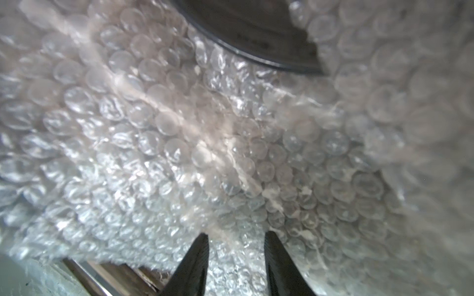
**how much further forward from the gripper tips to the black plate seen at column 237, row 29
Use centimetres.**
1.6

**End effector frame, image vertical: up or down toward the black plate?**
up

